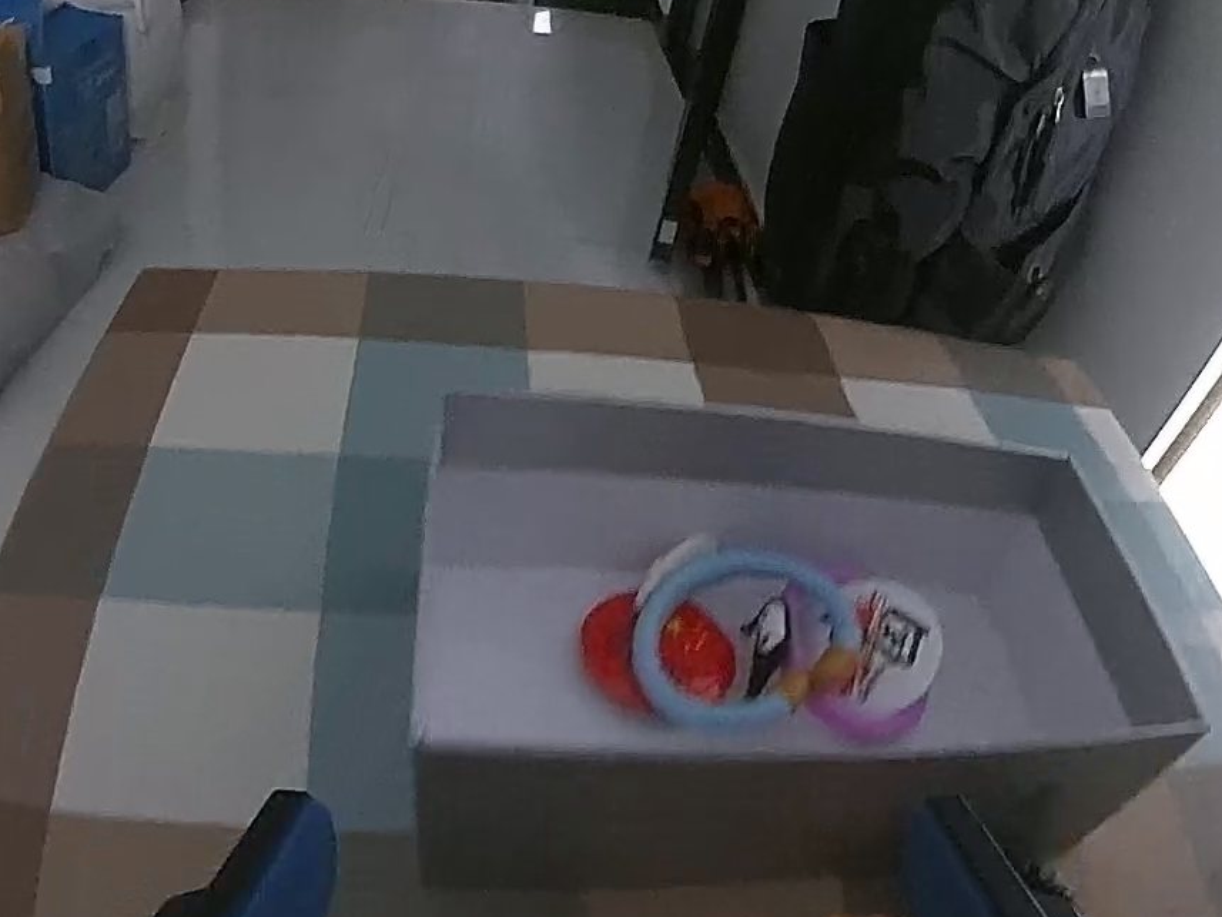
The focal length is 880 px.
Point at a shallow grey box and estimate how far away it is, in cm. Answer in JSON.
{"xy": [1061, 703], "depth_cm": 23.1}
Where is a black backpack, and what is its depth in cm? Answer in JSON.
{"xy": [958, 97], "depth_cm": 43.8}
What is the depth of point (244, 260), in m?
1.048
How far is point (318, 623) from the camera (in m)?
0.225
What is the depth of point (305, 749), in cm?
20.1
